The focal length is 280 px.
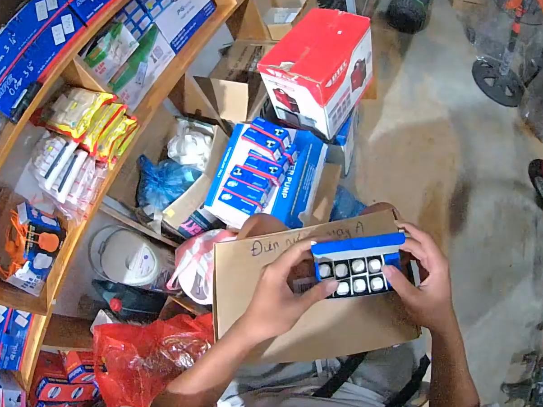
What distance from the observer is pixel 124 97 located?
668 millimetres

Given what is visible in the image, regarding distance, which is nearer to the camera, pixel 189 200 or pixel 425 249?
pixel 425 249

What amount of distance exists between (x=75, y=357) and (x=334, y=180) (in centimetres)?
114.9

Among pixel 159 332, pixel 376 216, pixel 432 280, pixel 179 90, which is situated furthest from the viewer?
pixel 179 90

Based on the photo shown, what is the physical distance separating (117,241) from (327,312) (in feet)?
2.56

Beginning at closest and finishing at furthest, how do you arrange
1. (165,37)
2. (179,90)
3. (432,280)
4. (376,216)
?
1. (432,280)
2. (376,216)
3. (165,37)
4. (179,90)

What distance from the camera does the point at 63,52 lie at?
0.44 metres

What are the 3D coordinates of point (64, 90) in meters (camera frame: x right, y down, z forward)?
(-0.561, -0.299, 0.552)

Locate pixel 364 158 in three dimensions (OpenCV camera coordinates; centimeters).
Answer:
(41.7, -19.2, 118.1)

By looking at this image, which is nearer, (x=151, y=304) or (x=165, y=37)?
(x=165, y=37)

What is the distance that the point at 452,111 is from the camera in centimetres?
117.7

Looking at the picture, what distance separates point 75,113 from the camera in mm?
521

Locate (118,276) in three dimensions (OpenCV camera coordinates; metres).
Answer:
(-0.515, 0.264, 0.826)

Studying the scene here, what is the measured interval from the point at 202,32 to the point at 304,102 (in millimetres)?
439

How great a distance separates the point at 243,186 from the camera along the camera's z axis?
77.0 cm

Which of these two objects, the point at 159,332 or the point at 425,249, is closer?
the point at 425,249

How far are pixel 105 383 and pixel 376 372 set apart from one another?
851 mm

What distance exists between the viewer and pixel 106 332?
73.8cm

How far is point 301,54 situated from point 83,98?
24.60 inches

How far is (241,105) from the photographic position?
36.01 inches

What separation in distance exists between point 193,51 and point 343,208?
754mm

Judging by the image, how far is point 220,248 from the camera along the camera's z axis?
0.45m

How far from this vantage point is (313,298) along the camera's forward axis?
315 mm
